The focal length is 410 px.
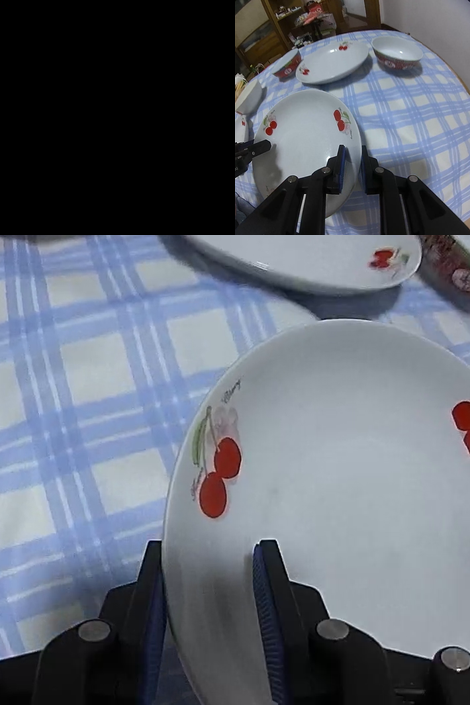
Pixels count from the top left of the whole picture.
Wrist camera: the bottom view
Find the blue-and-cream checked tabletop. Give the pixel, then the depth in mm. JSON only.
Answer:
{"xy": [35, 388], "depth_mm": 158}

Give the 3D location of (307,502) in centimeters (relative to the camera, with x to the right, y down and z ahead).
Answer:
(2.9, 1.3, 15.8)

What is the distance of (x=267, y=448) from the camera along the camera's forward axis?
151 mm

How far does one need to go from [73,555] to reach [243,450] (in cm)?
7.5

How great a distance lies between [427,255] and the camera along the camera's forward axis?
25.2 centimetres

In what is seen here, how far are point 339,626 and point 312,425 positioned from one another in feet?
0.317

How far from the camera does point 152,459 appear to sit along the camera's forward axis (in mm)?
165

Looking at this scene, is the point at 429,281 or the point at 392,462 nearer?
the point at 392,462

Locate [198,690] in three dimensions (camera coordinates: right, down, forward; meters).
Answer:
(-0.009, 0.060, 0.099)

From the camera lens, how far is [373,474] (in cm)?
17.0

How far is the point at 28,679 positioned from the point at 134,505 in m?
0.094

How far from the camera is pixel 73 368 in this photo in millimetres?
164

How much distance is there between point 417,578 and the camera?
0.161m

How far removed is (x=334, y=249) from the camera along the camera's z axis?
0.819 feet

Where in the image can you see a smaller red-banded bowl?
(465,243)

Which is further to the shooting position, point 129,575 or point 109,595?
point 129,575

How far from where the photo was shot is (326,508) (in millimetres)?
160

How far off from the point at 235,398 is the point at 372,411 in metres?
0.070

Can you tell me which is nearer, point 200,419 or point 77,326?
point 200,419
